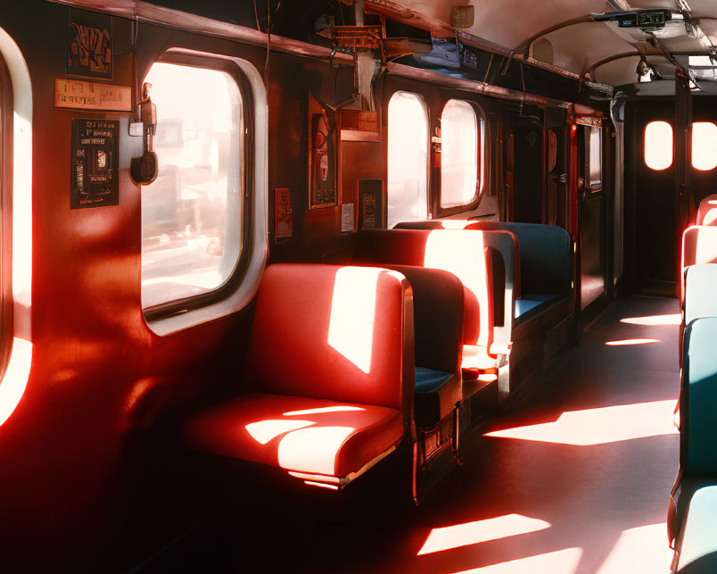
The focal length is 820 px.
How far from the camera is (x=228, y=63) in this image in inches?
133

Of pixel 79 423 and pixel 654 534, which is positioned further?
pixel 654 534

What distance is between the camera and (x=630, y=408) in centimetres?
501

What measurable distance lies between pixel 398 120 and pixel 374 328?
8.55ft

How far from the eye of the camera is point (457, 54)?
541 centimetres

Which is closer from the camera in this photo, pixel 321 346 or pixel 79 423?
pixel 79 423

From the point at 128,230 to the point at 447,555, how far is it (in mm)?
1678

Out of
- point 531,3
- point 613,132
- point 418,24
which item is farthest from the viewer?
point 613,132

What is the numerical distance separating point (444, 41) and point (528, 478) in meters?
2.83

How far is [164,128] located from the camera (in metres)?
3.14

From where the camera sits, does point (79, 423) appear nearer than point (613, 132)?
Yes

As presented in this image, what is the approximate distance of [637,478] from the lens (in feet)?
12.7

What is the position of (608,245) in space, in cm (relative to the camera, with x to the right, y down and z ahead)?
(284, -47, 918)

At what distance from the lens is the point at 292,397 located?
10.8ft

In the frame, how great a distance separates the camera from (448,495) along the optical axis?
3715mm

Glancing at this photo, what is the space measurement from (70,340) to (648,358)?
4.94 metres

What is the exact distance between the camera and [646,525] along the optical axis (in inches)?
131

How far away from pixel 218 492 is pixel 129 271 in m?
0.93

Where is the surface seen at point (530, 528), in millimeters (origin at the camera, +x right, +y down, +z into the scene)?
(703, 989, 3343)

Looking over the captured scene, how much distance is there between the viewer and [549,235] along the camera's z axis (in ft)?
19.1

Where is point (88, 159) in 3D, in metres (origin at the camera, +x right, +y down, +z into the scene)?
(-0.84, -0.40, 2.57)

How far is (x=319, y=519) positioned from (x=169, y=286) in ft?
3.62

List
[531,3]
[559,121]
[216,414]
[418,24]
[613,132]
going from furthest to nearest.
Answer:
[613,132]
[559,121]
[531,3]
[418,24]
[216,414]
